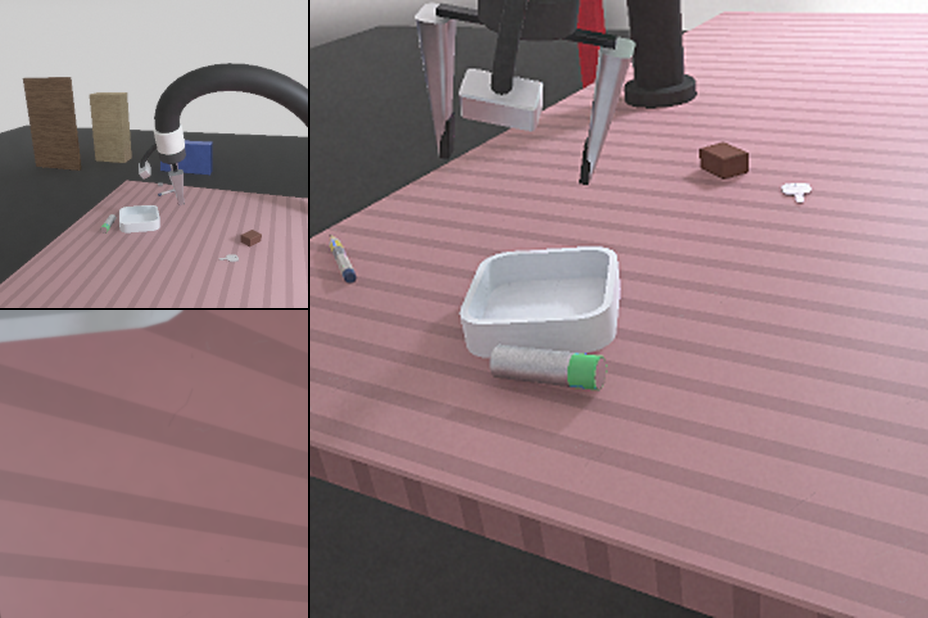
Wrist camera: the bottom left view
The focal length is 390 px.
est. distance the point at 115,521 to the point at 23,603 (cm) ... 5.8
camera range to the point at 112,394 (cm) ... 14.4
the point at 125,615 depth (cm) ... 20.3
depth reading for the point at 132,546 (cm) ... 18.1
the point at 169,484 camera depth (cm) ... 16.8
